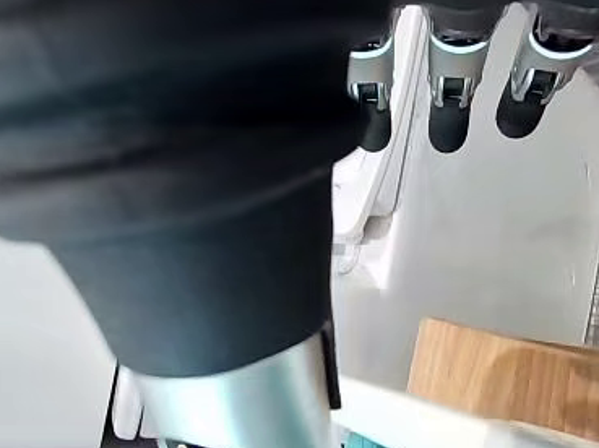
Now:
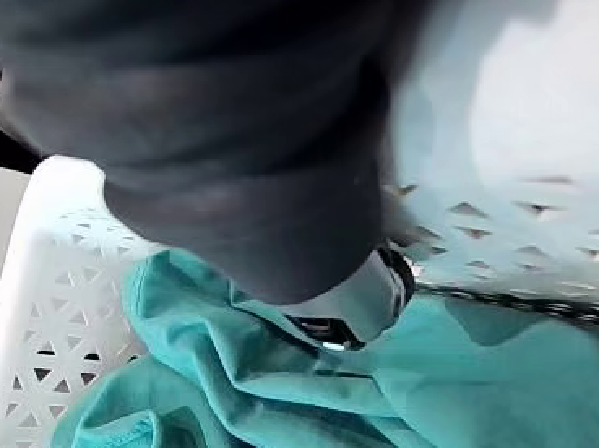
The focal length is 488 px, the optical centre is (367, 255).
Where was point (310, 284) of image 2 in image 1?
on the gripper
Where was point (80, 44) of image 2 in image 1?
on the gripper
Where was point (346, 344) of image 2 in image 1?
on the gripper
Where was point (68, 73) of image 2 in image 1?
on the gripper
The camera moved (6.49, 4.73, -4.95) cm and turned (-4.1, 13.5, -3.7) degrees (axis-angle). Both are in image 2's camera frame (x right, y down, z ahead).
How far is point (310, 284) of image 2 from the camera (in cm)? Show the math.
Same point in image 1: it moves with the camera, so can't triangulate
Depth ≈ 8.4 cm
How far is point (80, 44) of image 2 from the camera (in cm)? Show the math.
Same point in image 1: it moves with the camera, so can't triangulate
Depth ≈ 4.4 cm
